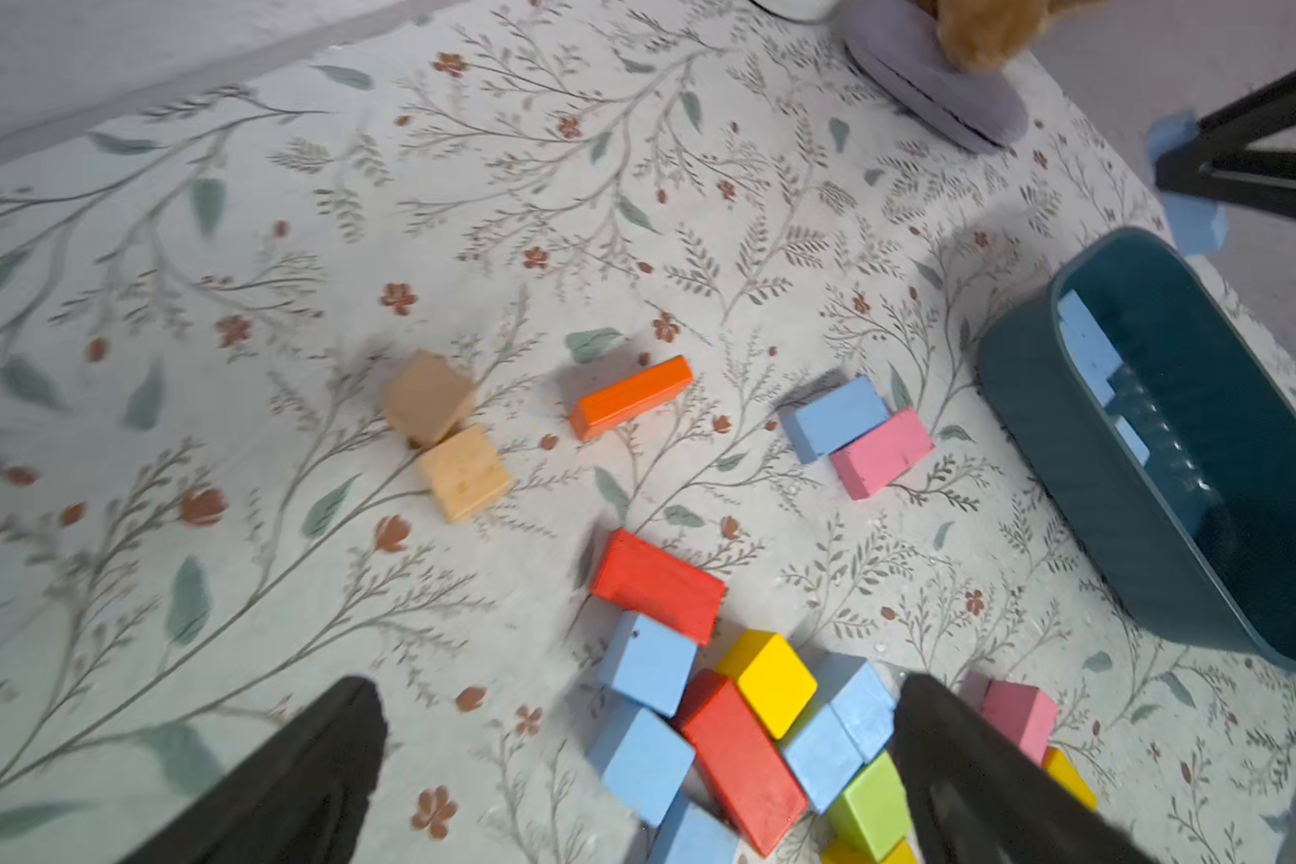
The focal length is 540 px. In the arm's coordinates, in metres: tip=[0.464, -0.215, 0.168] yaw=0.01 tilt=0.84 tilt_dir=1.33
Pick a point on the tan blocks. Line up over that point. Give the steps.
Tan blocks: pixel (427, 396)
Going straight down, the gripper lands at: (555, 638)
Error right in the picture: about -0.063 m
Error up in the picture: about 0.096 m
Picture right, in the arm's axes = (cos(yaw), sin(yaw)) = (cos(0.01), sin(0.01)) = (1.000, 0.010)
Picture up, in the arm's axes = (-sin(yaw), cos(yaw)) = (-0.010, 1.000)
Move = error right * picture right + error up * picture up = -0.063 * (1.000, 0.010) + 0.096 * (-0.010, 1.000) = (-0.064, 0.095) m
New position = tip + move = (0.464, -0.215) + (-0.064, 0.095) = (0.400, -0.120) m
Distance to move = sqrt((-0.064)^2 + 0.095^2) = 0.115 m
Already lined up (within 0.02 m)? 0.115 >= 0.02, so no
